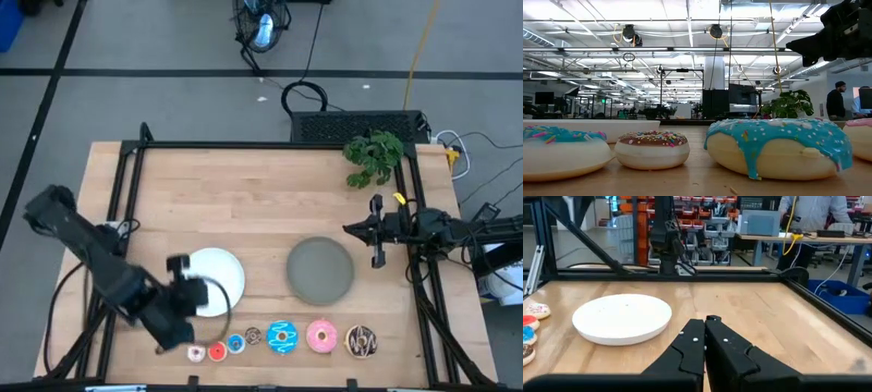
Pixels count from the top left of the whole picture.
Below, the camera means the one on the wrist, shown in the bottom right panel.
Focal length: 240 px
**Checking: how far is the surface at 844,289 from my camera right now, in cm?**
~271.7 cm

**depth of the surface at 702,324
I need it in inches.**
~3.8 in

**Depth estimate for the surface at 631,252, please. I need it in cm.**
~268.1 cm

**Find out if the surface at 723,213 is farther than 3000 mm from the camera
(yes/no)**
no

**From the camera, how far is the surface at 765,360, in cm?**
~6.8 cm

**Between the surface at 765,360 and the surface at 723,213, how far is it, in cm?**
~235.4 cm

